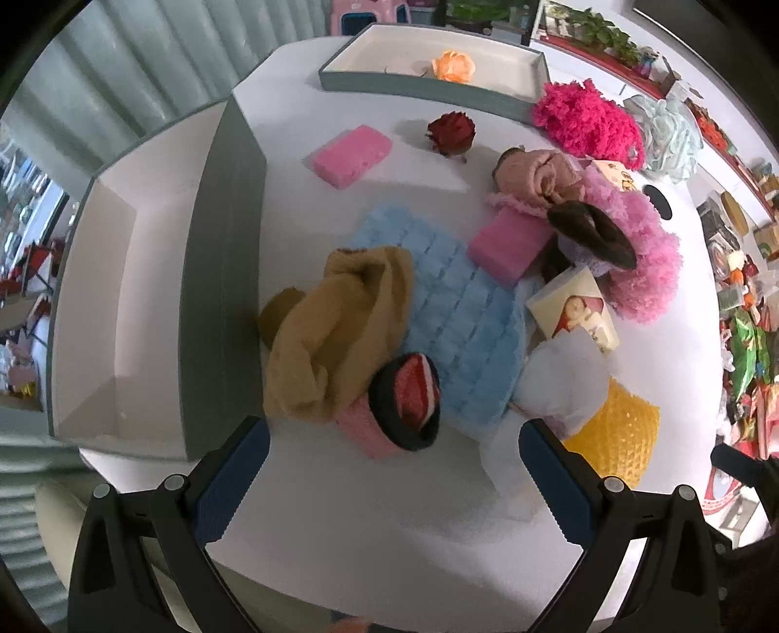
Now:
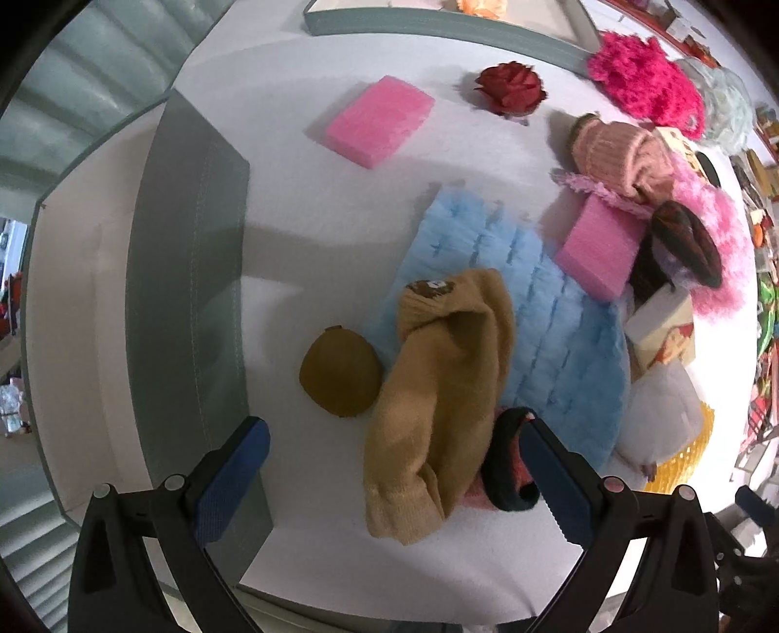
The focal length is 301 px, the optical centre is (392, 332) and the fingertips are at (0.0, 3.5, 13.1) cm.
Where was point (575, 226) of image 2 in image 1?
[485, 227]
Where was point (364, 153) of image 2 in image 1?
[335, 176]
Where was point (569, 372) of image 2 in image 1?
[476, 344]
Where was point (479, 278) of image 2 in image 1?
[390, 249]
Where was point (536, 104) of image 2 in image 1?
[467, 143]
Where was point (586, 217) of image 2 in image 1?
[497, 221]
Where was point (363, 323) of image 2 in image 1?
[312, 287]
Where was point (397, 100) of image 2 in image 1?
[365, 140]
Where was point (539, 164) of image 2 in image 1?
[468, 189]
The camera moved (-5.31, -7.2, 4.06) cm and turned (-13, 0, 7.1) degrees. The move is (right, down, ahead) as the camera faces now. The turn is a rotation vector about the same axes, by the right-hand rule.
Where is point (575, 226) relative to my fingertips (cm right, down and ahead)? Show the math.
In image 1: (485, 227)
Lens distortion: too large to triangulate
Estimated depth ≈ 14.7 cm
Right of the camera ≈ 10.9 cm
Down from the camera ≈ -6.4 cm
Offset = (right, down, depth) - fingertips = (10.9, -6.4, 14.7) - (0.0, 3.5, 13.1) = (10.9, -9.9, 1.6) cm
Would closing now pinch that exact spot? no
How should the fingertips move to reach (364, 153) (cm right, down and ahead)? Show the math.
In image 1: (335, 176)
Lens distortion: too large to triangulate
Estimated depth ≈ 15.7 cm
Right of the camera ≈ -1.6 cm
Down from the camera ≈ -10.8 cm
Offset = (right, down, depth) - fingertips = (-1.6, -10.8, 15.7) - (0.0, 3.5, 13.1) = (-1.6, -14.3, 2.6) cm
Would closing now pinch that exact spot? no
